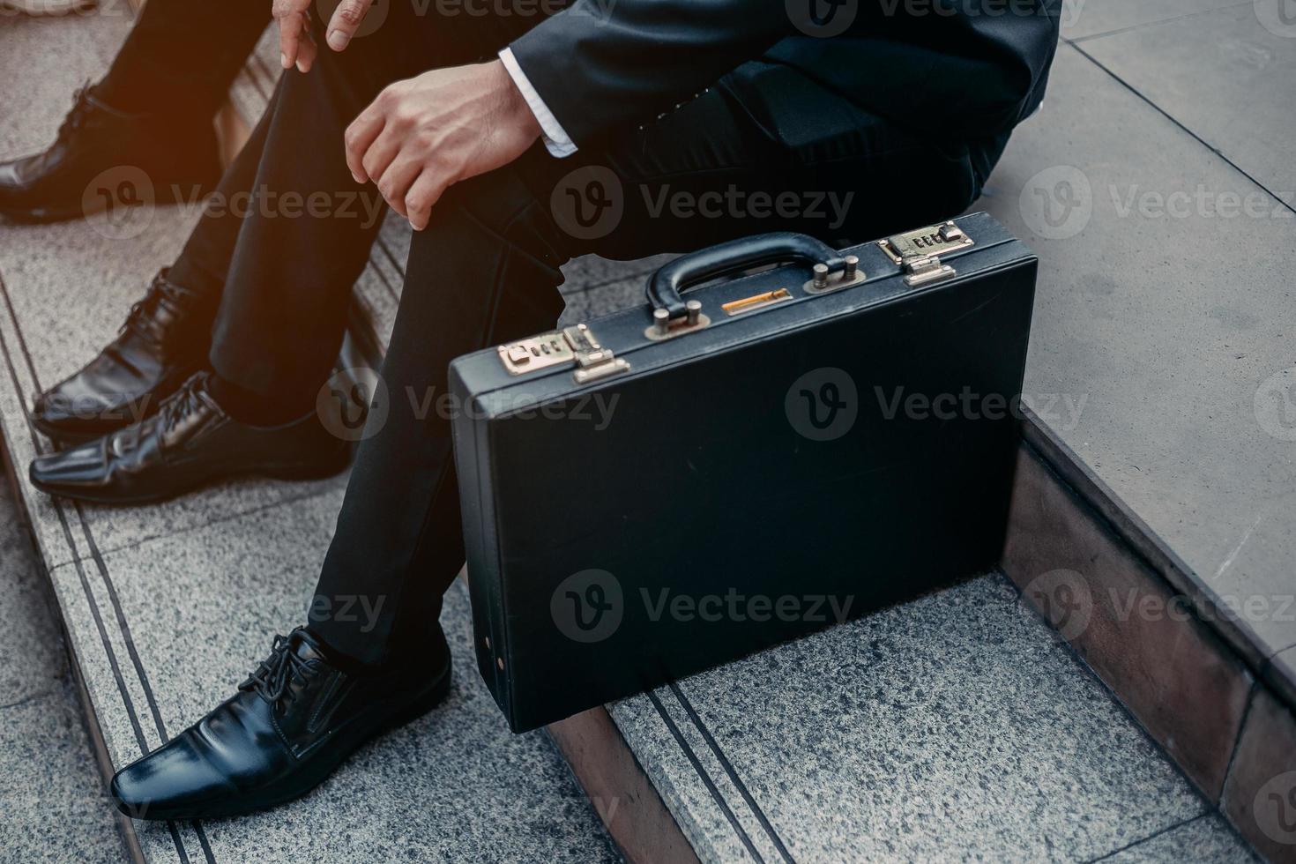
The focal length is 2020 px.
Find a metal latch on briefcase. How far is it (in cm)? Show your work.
Location: (562, 353)
Edge pixels: (496, 350), (629, 364)
Apparent size = sqrt((629 - 496)^2 + (364 - 350)^2) = 134 px
True size: about 8.5 cm
Depth = focal length * true size / apparent size = 2020 * 8.5 / 134 = 128.1 cm
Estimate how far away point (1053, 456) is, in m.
1.444
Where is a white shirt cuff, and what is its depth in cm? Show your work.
Location: (540, 109)
Edge pixels: (503, 51), (567, 156)
Apparent size = sqrt((567 - 503)^2 + (156 - 51)^2) = 123 px
True size: about 8.3 cm
Depth = focal length * true size / apparent size = 2020 * 8.3 / 123 = 136.3 cm
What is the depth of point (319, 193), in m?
1.587
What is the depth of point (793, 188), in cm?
147.5
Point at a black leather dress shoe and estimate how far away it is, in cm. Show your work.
Location: (279, 733)
Edge pixels: (118, 806), (447, 656)
Apparent size = sqrt((447 - 118)^2 + (806 - 656)^2) = 362 px
True size: about 26.9 cm
Depth = focal length * true size / apparent size = 2020 * 26.9 / 362 = 150.1 cm
